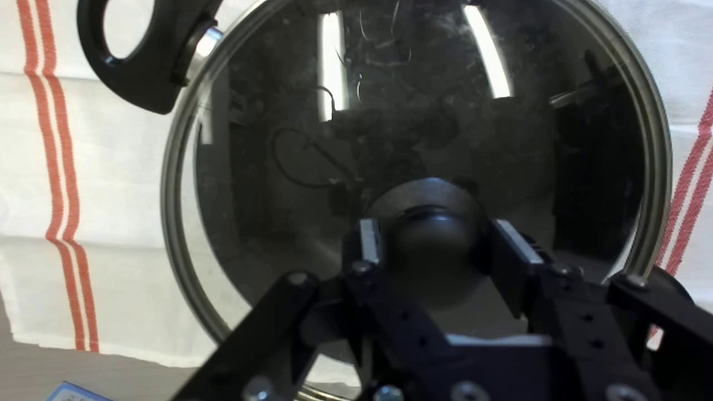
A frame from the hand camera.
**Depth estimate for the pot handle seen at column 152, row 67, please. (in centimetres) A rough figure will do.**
About 23 cm.

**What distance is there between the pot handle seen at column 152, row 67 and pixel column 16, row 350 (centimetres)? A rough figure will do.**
About 42 cm.

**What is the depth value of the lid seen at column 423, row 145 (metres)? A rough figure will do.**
About 0.20 m.

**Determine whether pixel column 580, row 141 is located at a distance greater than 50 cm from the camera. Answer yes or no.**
No.

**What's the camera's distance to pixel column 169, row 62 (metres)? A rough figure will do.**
About 0.23 m.

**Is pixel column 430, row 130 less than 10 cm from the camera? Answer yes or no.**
No.

